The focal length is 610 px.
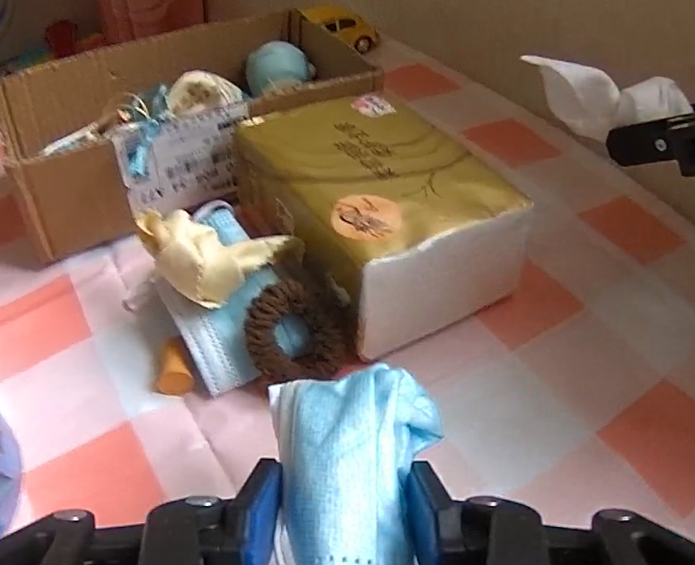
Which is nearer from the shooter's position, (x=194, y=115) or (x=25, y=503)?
(x=25, y=503)

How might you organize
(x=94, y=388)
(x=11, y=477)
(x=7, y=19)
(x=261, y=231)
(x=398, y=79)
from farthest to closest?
(x=7, y=19) > (x=398, y=79) > (x=261, y=231) > (x=94, y=388) > (x=11, y=477)

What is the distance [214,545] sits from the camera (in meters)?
0.095

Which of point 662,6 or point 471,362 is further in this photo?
point 662,6

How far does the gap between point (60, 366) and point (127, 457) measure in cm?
6.7

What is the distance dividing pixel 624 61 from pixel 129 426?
1.271 feet

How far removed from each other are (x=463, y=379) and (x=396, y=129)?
13.2 centimetres

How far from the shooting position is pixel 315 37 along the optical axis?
0.413m

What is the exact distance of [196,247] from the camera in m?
0.247

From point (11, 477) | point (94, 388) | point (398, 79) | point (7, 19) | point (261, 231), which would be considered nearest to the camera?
point (11, 477)

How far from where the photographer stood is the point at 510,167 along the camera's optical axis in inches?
15.59

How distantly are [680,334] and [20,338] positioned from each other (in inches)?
13.64

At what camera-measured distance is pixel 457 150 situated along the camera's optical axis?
29.5 cm

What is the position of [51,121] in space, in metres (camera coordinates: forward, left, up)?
(0.383, 0.209, 0.118)

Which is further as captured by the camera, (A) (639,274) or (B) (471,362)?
(A) (639,274)

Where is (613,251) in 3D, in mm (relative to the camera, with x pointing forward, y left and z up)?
(334, -158, 21)

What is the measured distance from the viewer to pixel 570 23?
0.402 metres

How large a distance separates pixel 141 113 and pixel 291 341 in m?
0.198

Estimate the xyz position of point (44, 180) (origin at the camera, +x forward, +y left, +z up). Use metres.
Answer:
(0.279, 0.154, 0.054)

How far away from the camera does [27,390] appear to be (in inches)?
10.08

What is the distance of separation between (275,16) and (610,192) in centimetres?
27.5

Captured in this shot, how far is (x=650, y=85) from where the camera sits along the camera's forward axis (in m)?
0.257

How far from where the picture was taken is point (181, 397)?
25.5 cm
